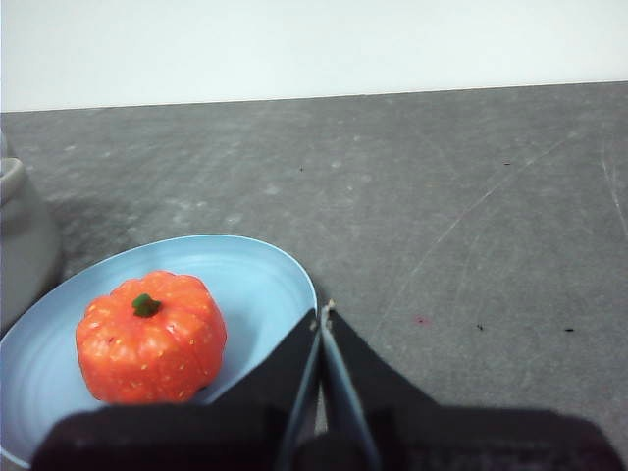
the surface at (426, 220) camera range (millimetres): 394
farther from viewpoint the surface at (459, 321) vs the surface at (275, 123): surface at (275, 123)
the surface at (248, 416) distance from viewpoint (millimetres): 55
the surface at (236, 351)–the surface at (248, 416) distance (millimetres): 239
nearest to cam (the surface at (323, 56)|the surface at (236, 351)): surface at (236, 351)
